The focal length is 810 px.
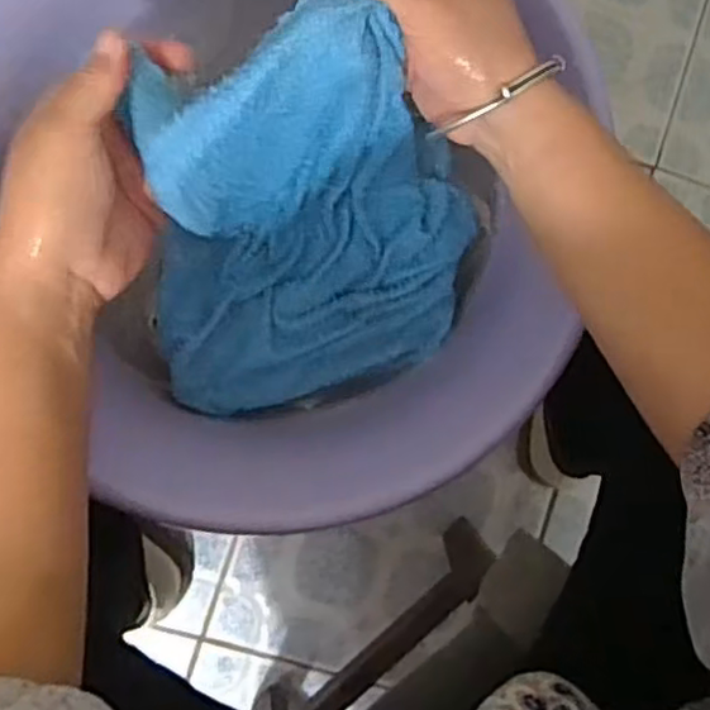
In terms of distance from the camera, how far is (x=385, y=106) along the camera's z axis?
0.399 m

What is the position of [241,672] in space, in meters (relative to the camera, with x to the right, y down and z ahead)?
(-0.102, 0.298, 0.845)

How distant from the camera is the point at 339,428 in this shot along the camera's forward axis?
0.508 meters

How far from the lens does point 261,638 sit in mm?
864

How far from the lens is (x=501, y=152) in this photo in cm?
35.8

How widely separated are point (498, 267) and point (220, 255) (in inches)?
6.92

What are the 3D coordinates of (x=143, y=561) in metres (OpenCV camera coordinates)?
(-0.177, 0.171, 0.757)

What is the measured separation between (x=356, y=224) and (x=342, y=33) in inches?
6.72

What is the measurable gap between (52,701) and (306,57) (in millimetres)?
270

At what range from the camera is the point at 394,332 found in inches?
20.57

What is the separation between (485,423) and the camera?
0.458 m

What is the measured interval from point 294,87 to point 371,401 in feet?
0.714

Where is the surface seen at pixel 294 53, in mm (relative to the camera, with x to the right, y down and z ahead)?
(-25, -136, 351)

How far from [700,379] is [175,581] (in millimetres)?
580

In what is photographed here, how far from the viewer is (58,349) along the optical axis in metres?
0.358

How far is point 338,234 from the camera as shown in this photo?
511 mm

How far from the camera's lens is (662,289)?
1.097 feet
